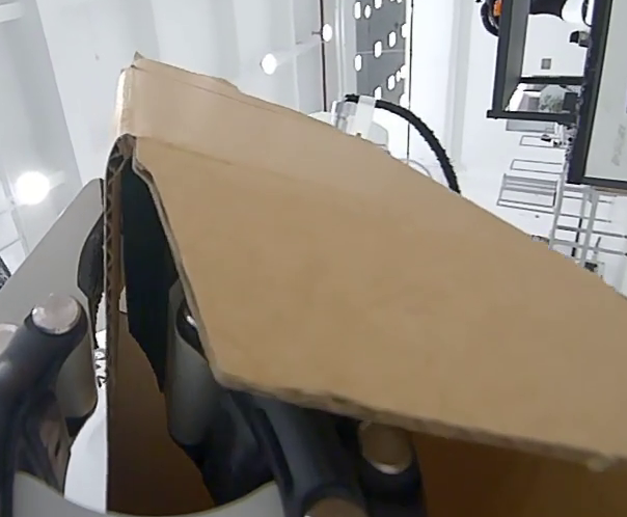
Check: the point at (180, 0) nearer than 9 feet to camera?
No
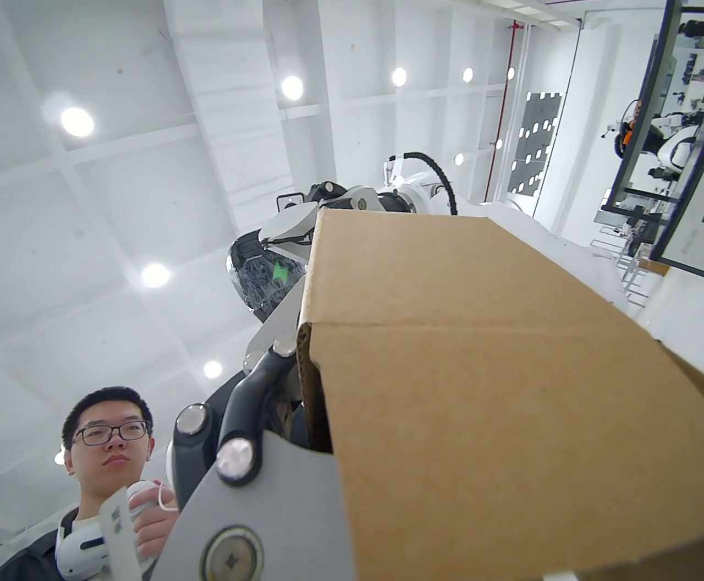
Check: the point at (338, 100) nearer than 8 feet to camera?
No
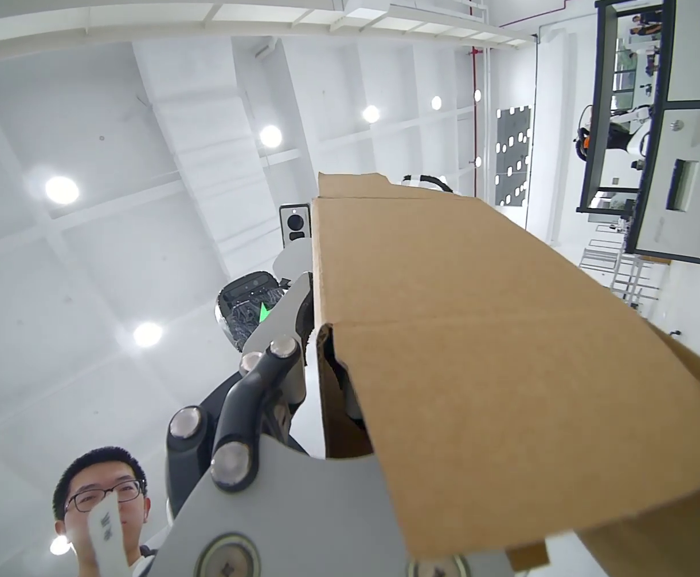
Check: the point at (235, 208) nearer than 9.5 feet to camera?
No
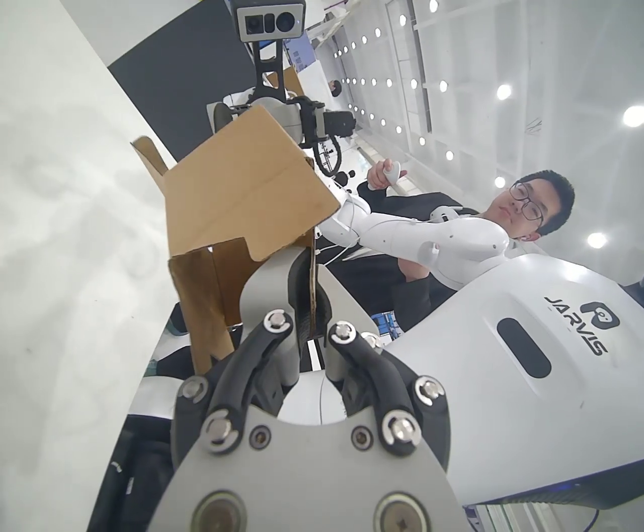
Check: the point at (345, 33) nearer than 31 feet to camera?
Yes
